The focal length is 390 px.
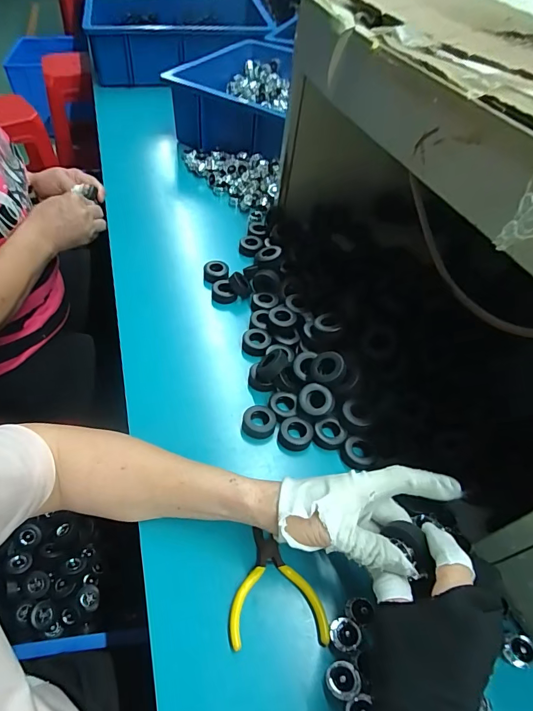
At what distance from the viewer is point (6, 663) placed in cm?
23.1

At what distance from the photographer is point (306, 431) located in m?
0.432

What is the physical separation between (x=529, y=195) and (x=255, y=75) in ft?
2.926

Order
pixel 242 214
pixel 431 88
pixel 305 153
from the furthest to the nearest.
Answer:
pixel 242 214, pixel 305 153, pixel 431 88

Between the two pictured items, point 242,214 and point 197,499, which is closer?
point 197,499

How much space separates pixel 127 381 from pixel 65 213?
0.286 m

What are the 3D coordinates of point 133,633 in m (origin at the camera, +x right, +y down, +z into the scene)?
(-0.166, 0.349, 0.425)

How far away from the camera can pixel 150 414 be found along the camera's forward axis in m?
0.449

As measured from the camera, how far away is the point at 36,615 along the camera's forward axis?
1.460ft

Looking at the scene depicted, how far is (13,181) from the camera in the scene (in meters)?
0.579

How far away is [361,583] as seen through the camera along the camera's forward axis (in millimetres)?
336

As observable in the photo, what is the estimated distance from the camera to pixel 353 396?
0.456 metres

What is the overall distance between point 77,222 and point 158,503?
46.0 cm

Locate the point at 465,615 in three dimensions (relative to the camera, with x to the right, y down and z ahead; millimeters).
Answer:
(118, 157, 230)

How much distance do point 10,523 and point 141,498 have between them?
0.106 m

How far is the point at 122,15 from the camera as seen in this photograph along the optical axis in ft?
3.812

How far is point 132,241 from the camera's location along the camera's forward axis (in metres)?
0.682

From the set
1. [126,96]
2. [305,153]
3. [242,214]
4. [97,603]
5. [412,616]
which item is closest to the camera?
[412,616]

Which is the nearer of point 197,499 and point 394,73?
point 197,499

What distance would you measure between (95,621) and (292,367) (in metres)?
0.447

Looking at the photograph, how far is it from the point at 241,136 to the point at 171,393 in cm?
59.1

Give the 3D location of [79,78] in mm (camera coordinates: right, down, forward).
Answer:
(-850, -1191, 1890)

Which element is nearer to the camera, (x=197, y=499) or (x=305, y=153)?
(x=197, y=499)
